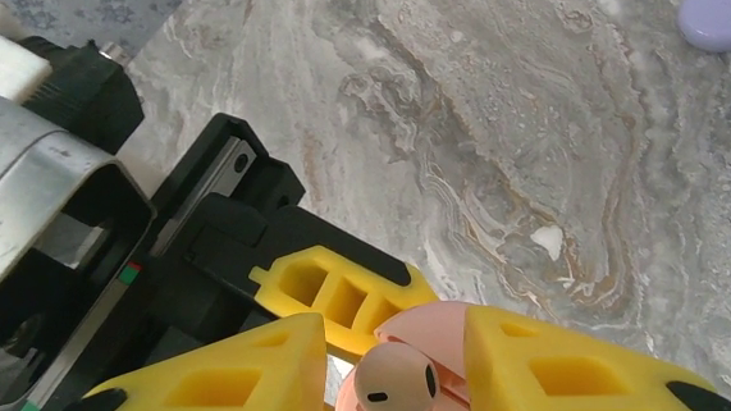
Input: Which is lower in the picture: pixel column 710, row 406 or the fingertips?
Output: Pixel column 710, row 406.
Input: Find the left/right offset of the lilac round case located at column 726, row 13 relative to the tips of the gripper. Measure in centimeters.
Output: 20.2 cm to the right.
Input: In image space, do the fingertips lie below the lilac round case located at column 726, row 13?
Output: Yes.
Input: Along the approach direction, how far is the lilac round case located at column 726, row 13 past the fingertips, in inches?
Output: Around 9.1 in.
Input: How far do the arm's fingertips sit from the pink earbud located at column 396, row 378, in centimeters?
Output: Around 1.3 cm.
